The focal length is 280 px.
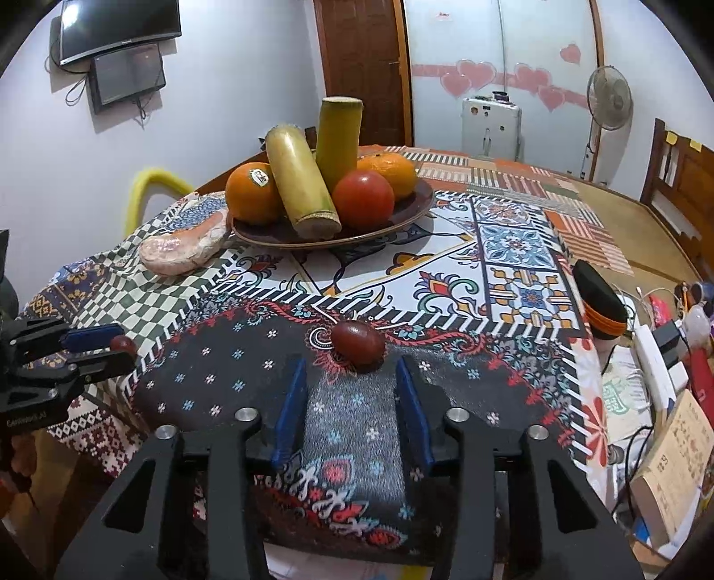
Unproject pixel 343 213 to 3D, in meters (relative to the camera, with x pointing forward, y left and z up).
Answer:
(0.202, 0.004, 0.062)

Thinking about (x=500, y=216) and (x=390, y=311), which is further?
(x=500, y=216)

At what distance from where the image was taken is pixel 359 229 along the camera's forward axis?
21.0 centimetres

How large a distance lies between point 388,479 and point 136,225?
1.460 m

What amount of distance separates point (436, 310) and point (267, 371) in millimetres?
105

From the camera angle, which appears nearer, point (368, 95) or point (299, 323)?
point (299, 323)

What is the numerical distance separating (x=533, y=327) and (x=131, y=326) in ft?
0.975

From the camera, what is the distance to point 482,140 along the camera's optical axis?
134.5 cm

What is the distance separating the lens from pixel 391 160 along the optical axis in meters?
0.226

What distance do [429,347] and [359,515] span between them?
0.303ft

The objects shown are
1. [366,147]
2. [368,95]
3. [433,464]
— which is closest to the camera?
[433,464]

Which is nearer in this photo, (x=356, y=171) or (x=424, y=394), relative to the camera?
(x=424, y=394)

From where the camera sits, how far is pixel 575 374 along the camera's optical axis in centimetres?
11.1

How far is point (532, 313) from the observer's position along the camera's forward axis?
150 mm

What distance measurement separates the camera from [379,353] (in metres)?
0.135

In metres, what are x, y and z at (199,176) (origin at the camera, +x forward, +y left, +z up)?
(1.332, 0.872, 0.702)

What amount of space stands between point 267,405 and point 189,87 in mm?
1765

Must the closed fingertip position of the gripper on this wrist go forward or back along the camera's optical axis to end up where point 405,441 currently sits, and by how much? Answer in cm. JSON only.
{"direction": "back", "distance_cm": 2.4}

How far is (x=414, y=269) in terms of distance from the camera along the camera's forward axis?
19.6 cm

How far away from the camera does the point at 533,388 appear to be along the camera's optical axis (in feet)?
0.372

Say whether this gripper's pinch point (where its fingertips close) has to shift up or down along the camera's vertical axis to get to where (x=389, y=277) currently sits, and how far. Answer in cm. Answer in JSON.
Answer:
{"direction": "up", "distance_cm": 5.0}

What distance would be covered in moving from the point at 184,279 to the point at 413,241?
205 mm

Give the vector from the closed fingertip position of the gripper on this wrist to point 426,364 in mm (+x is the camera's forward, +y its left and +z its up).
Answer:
(6, -39, 1)

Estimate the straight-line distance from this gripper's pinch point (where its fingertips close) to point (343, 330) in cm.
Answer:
2.1

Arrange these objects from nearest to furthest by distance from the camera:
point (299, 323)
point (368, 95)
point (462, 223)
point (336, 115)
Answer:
point (299, 323) < point (336, 115) < point (462, 223) < point (368, 95)

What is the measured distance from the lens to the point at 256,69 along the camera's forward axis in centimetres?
143.8

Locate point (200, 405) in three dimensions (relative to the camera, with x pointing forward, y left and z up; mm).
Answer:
(123, 79, -58)
